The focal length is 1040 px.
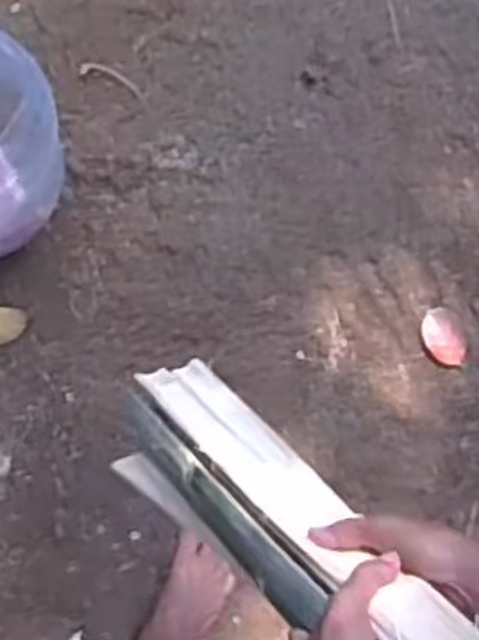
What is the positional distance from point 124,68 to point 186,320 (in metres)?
0.35

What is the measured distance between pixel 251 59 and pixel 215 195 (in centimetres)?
19.4

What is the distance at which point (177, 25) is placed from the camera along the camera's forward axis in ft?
4.79

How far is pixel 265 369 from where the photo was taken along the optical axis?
143.0cm

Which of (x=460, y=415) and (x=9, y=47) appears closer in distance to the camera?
(x=9, y=47)

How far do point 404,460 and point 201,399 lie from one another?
1.478ft

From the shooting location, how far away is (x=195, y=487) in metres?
0.92

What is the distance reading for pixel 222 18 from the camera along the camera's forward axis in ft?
4.80

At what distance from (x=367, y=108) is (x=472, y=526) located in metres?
0.61

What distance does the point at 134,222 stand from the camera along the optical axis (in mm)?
1448

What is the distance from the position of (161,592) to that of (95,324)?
378 mm

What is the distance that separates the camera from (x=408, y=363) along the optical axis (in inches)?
57.55

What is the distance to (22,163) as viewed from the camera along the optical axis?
45.83 inches

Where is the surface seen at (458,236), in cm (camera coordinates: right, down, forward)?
(30.9, -11.6, 148.1)

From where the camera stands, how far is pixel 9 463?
1.40 meters

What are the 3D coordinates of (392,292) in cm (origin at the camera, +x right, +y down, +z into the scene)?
(21.5, -3.8, 147.1)

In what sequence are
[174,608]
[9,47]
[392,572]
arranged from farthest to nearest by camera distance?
[174,608] → [9,47] → [392,572]

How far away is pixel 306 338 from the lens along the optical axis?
4.732ft

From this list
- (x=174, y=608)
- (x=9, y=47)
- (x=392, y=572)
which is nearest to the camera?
(x=392, y=572)

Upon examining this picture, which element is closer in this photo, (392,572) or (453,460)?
(392,572)

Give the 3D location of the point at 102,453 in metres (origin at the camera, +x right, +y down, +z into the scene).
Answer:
(-0.188, 0.183, 1.412)

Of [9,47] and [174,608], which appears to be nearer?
[9,47]

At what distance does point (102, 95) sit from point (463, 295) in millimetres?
575
